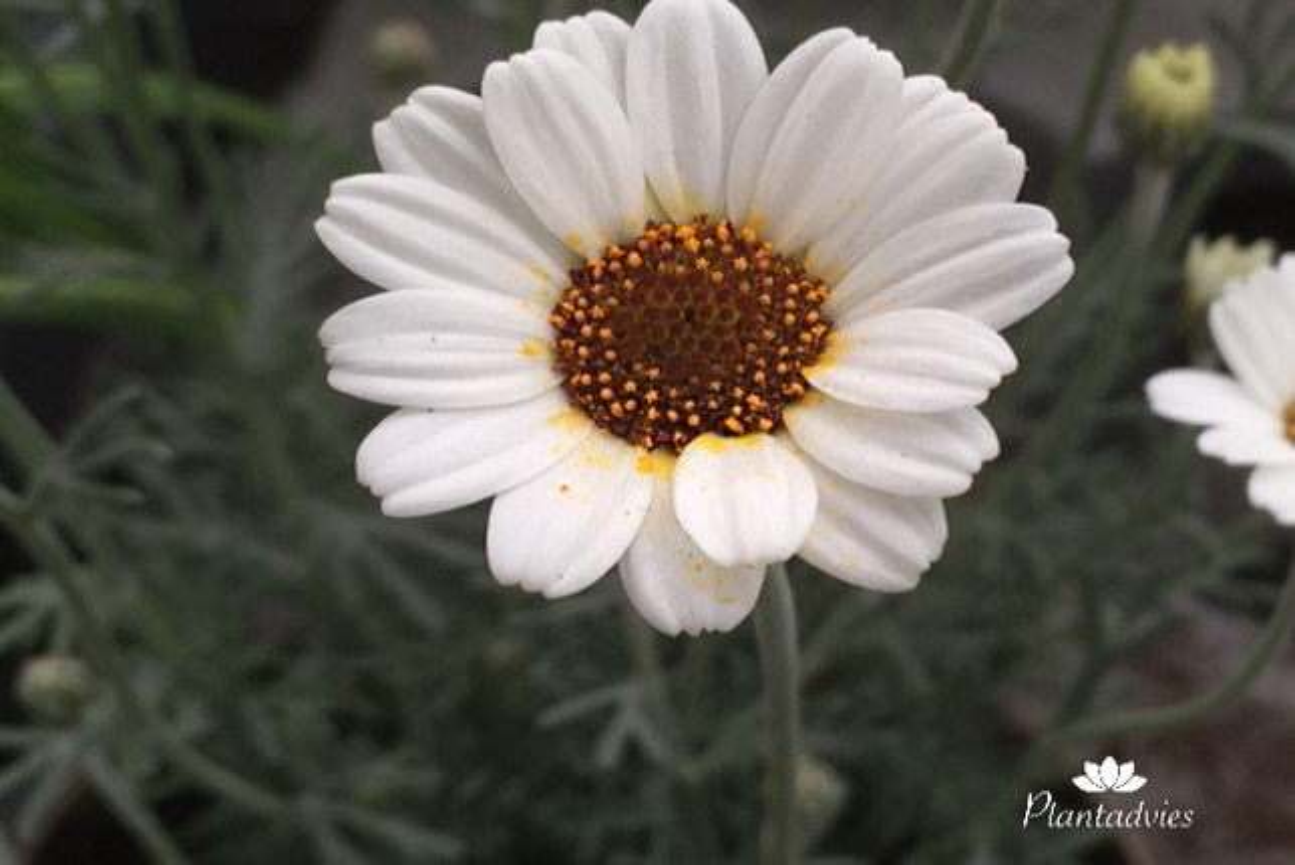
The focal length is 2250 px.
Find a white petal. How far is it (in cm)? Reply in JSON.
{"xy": [435, 238], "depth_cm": 13.7}
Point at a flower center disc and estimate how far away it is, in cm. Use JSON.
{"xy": [688, 334], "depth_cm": 14.3}
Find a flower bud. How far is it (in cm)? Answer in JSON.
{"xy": [1167, 103], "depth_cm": 17.2}
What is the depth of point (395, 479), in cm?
13.1
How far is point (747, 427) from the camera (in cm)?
13.9
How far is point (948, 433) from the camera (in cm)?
13.0
